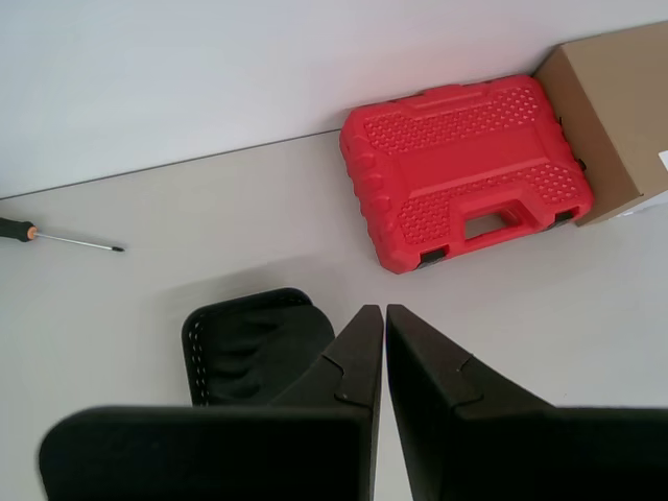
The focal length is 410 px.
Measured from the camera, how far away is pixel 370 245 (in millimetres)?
496

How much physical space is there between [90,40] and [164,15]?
0.189 feet

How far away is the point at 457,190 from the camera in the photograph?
1.475 ft

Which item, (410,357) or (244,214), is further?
(244,214)

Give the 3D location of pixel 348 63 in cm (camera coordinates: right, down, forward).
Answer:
(1.3, -18.0, 39.4)

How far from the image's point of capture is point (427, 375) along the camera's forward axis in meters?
0.07

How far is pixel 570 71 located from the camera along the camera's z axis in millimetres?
450

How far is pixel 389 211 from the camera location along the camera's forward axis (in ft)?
1.43

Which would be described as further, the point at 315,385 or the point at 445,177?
the point at 445,177

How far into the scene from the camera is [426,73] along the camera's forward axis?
442 mm

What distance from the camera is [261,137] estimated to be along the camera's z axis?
49.0cm

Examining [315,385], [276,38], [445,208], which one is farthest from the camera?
[445,208]

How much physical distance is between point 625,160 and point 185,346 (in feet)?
1.61

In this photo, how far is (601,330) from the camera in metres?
0.50

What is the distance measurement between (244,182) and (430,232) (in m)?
0.23

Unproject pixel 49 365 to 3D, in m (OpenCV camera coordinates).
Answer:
(-0.298, 0.121, 0.424)

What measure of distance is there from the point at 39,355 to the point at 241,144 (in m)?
0.32

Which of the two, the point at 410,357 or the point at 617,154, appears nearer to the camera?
the point at 410,357

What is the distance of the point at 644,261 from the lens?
0.53 m

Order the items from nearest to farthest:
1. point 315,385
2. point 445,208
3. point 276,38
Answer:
point 315,385 < point 276,38 < point 445,208

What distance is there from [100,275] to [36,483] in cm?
20.9

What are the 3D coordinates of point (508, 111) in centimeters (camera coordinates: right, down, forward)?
(20.2, -16.0, 47.1)
